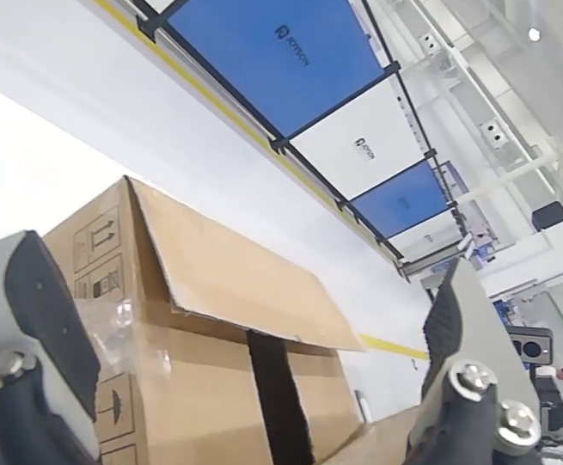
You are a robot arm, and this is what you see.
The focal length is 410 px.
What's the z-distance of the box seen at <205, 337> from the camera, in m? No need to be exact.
Close to 0.28 metres.
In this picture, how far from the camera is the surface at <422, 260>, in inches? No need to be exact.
233 inches, roughly.
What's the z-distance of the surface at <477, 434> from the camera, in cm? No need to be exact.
It's 7 centimetres away.
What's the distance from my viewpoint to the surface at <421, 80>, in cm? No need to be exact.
Approximately 637 centimetres.
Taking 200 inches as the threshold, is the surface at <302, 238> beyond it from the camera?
No
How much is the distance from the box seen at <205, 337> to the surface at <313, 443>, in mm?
It comes to 138 millimetres.
